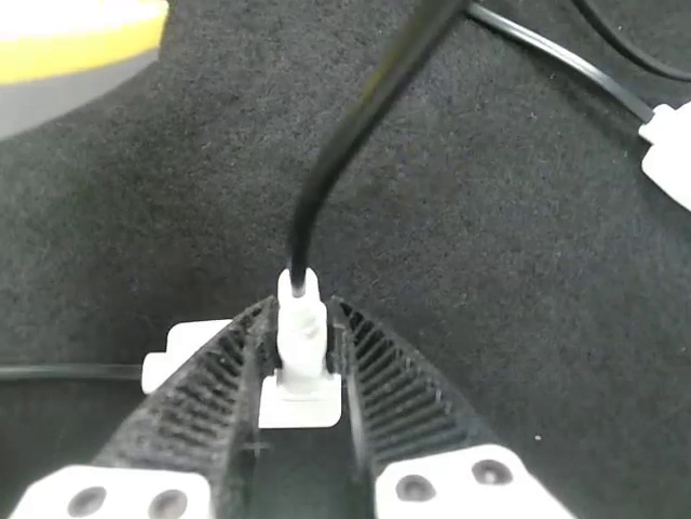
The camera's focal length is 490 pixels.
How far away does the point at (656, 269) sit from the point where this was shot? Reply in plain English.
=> About 16.1 centimeters.
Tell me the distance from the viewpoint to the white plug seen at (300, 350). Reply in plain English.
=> 12.3 centimeters, roughly.
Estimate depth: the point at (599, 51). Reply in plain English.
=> I'd say 17.1 centimeters.
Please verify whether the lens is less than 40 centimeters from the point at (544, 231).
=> yes
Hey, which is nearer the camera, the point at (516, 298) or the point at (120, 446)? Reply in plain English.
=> The point at (120, 446), by the look of it.
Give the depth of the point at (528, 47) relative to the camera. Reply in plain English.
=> Its depth is about 17.0 centimeters.
